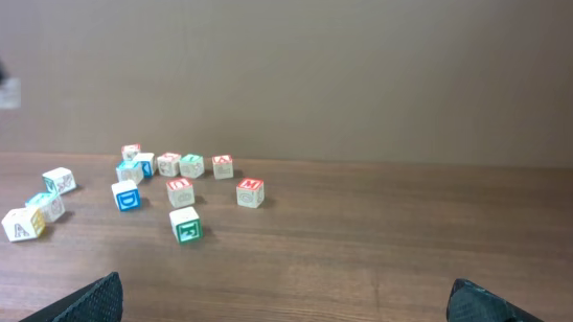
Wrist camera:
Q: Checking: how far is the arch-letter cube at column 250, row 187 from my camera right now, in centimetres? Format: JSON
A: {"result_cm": 48.0}
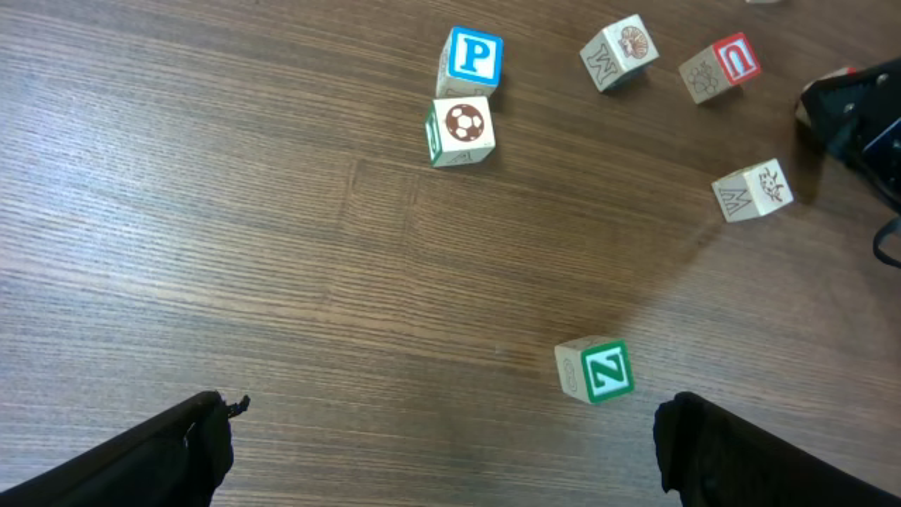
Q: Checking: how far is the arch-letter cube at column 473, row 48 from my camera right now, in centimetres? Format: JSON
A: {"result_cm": 25.2}
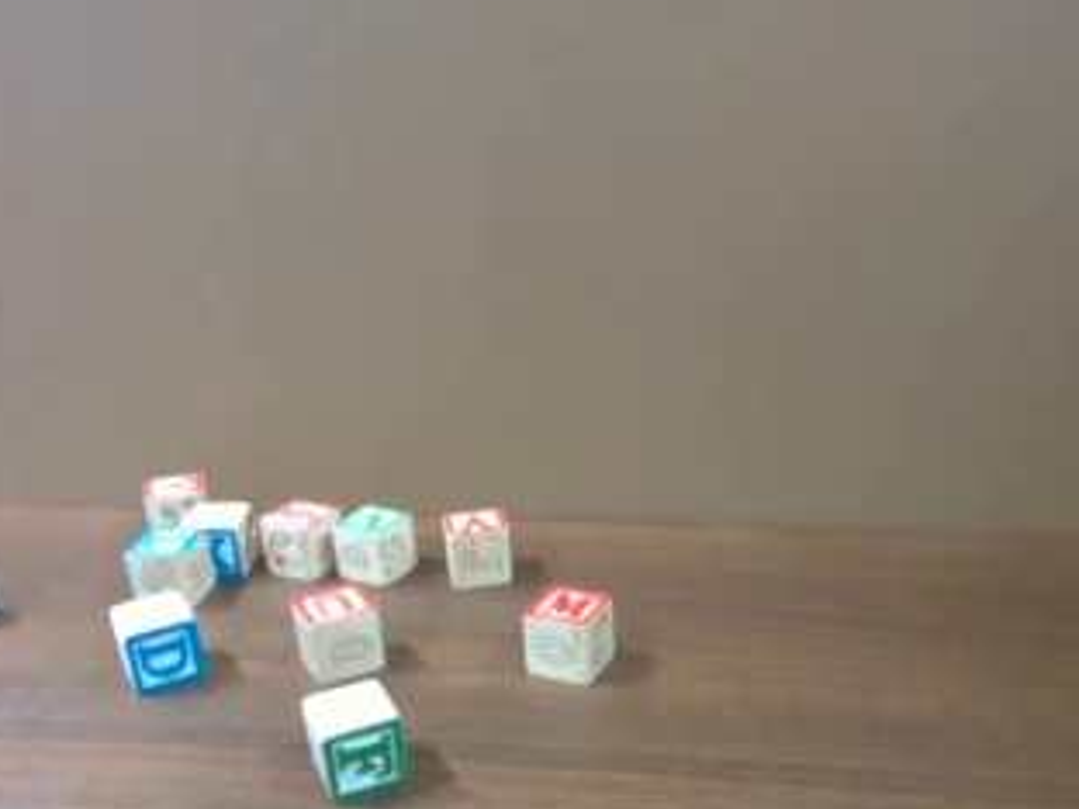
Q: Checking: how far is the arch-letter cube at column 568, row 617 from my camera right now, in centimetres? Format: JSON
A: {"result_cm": 48.0}
